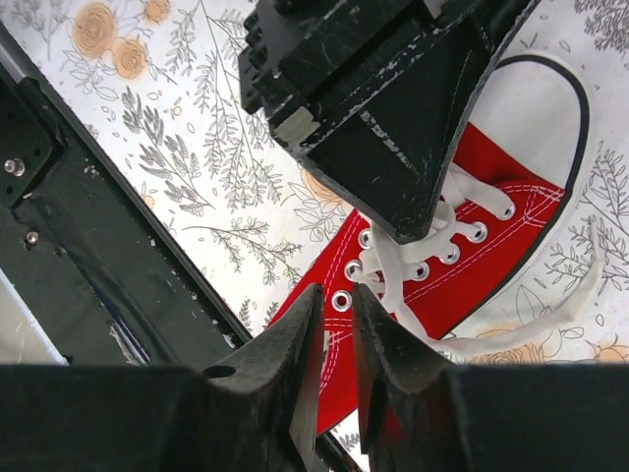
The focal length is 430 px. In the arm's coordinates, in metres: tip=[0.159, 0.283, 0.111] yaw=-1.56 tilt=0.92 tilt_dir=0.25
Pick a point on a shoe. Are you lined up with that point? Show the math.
Shoe: pixel (518, 172)
Spot straight below the gripper: (392, 274)
Error right in the image ≈ 0.066 m
Error up in the image ≈ 0.049 m
Image right, in the arm's axes = (cos(yaw), sin(yaw)) = (cos(-1.56), sin(-1.56)) = (0.011, -1.000)
Image up, in the arm's axes = (-sin(yaw), cos(yaw)) = (1.000, 0.011)
Move = error right × image right + error up × image up = 0.066 × (0.011, -1.000) + 0.049 × (1.000, 0.011) = (0.050, -0.065) m
Target = tip + move = (0.159, 0.283) + (0.050, -0.065) = (0.209, 0.218) m
Length of the move = √(0.050² + (-0.065)²) = 0.082 m
Lined up (within 0.02 m)? 0.082 ≥ 0.02, so no
